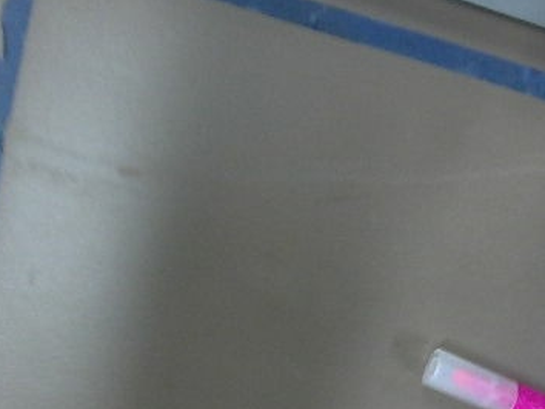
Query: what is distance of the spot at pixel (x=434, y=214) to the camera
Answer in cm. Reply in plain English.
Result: The estimated depth of the spot at pixel (x=434, y=214) from the camera is 27.6 centimetres.
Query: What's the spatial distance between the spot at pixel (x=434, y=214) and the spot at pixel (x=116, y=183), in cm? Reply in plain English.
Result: Going straight from the spot at pixel (x=434, y=214) to the spot at pixel (x=116, y=183) covers 12.3 centimetres.
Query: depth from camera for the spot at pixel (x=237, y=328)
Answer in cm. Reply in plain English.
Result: The camera is separated from the spot at pixel (x=237, y=328) by 28.9 centimetres.
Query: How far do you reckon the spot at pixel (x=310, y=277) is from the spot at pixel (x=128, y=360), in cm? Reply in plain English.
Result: Between the spot at pixel (x=310, y=277) and the spot at pixel (x=128, y=360), the distance is 8.0 centimetres.
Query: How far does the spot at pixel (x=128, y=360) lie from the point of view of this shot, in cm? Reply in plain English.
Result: The picture puts the spot at pixel (x=128, y=360) at a depth of 29.4 centimetres.
